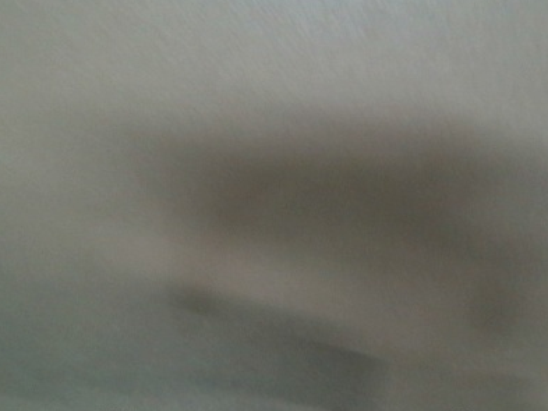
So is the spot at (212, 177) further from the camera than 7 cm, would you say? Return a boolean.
true
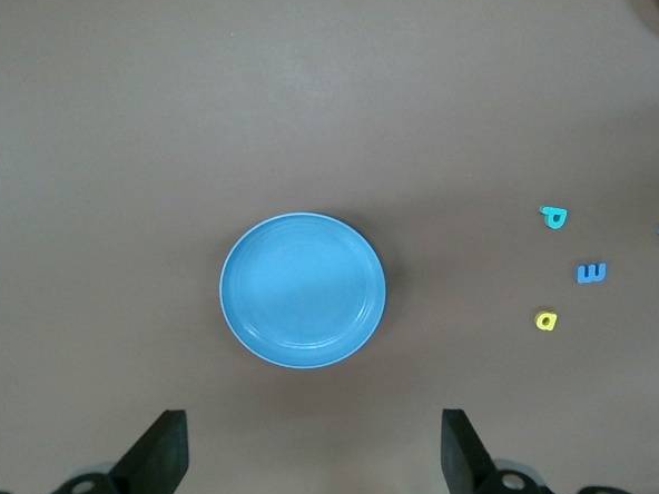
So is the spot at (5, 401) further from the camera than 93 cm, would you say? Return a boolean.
false
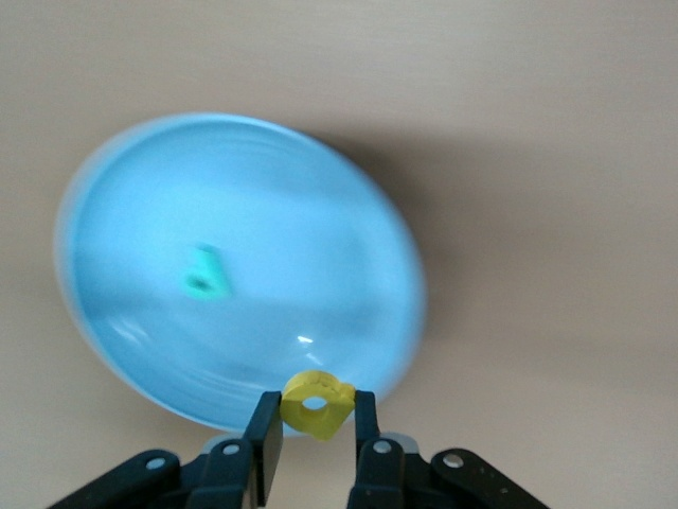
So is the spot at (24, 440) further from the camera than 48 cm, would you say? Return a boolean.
false
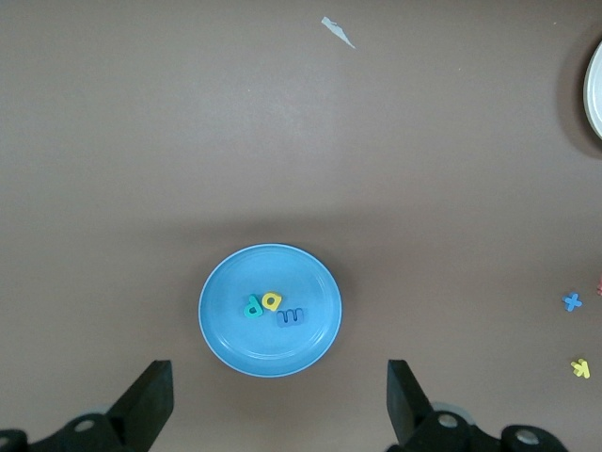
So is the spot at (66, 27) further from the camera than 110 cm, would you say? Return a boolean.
false
